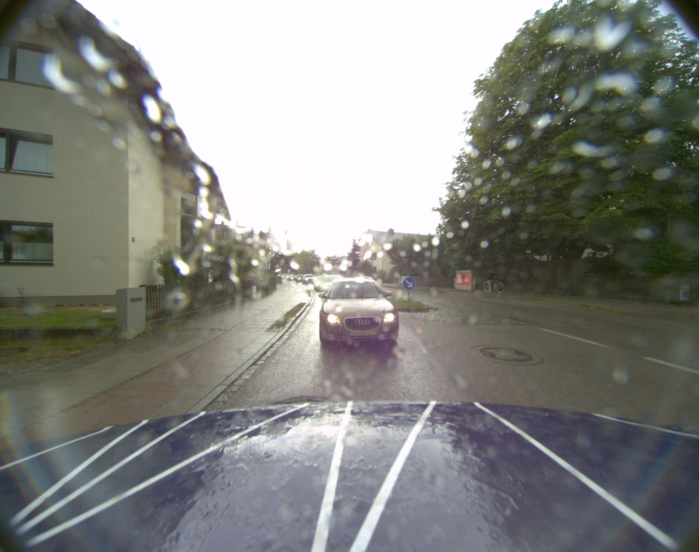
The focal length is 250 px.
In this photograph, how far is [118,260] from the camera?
28.8 feet

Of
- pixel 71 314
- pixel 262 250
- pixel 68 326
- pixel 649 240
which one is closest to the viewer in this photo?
pixel 68 326

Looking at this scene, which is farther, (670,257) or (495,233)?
(495,233)

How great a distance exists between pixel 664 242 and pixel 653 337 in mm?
8471

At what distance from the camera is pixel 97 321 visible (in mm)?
6071

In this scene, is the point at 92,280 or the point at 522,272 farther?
the point at 522,272

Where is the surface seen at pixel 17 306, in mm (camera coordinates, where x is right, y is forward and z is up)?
(-10675, 7856, -877)

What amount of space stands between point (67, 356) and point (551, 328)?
37.0 feet

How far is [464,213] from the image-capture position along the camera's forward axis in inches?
559

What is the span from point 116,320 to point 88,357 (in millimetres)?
1437

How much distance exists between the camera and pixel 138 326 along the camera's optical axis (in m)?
5.74

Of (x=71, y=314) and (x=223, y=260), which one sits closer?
(x=71, y=314)

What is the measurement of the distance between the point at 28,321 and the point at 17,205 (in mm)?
4583

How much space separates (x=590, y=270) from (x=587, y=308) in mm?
3567

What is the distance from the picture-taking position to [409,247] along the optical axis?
90.0ft

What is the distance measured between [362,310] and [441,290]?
16638mm

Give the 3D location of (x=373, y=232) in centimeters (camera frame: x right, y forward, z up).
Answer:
(445, 4858, 908)

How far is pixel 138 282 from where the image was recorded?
32.0 ft

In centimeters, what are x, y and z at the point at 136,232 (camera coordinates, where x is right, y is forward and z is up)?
(-838, 959, 182)

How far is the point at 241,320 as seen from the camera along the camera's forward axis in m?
8.30

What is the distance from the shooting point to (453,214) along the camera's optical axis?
16683 mm

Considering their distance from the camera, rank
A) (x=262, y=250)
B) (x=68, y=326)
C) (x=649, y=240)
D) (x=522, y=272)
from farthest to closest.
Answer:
(x=262, y=250) → (x=522, y=272) → (x=649, y=240) → (x=68, y=326)

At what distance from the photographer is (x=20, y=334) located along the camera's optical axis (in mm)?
5049
